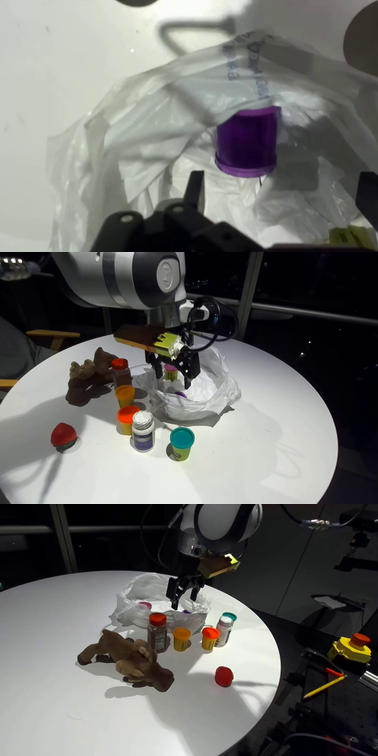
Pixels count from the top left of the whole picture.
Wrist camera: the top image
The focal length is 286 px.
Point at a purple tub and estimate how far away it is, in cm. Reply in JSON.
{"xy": [246, 144], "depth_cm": 19.3}
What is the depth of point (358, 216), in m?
0.244
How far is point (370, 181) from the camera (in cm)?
14.5
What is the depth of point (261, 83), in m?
0.142
